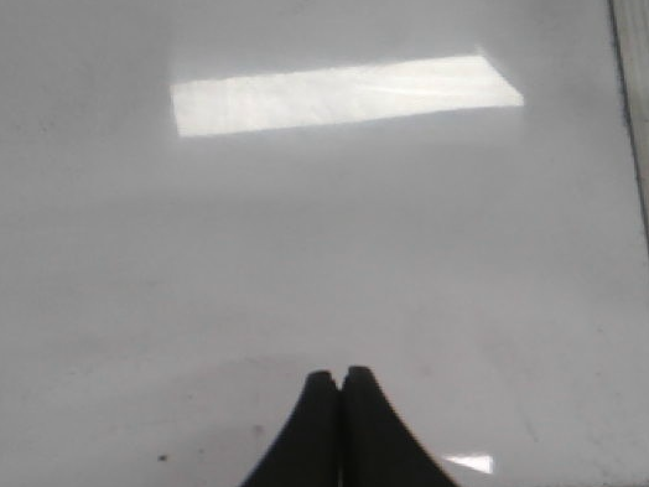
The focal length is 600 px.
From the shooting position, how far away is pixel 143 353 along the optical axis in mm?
158

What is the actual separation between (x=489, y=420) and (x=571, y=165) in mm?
71

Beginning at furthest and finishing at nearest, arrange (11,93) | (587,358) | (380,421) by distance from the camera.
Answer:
1. (11,93)
2. (587,358)
3. (380,421)

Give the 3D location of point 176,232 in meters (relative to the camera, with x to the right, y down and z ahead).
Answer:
(-0.040, -0.003, 0.164)

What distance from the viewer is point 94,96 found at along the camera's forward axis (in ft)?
0.564

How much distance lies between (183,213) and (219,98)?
0.034 meters

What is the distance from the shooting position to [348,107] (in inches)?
6.66

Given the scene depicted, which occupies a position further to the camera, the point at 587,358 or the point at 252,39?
the point at 252,39

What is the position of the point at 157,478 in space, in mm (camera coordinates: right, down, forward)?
(-41, 57, 149)

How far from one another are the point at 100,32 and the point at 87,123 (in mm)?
27

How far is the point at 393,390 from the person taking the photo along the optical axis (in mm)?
154

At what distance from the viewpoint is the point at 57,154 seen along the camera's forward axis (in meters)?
0.169

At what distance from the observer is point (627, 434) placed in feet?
0.481

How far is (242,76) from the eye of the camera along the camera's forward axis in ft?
0.565

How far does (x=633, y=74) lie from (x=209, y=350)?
0.440ft

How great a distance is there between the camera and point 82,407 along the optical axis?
15.6cm

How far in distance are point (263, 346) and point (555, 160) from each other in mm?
93

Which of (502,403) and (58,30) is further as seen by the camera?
(58,30)

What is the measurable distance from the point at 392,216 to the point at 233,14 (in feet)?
0.244

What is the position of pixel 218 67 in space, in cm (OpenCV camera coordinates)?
(-3.0, -5.0, 17.3)

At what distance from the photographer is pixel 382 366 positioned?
155 millimetres

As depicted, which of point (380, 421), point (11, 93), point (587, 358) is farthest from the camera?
point (11, 93)
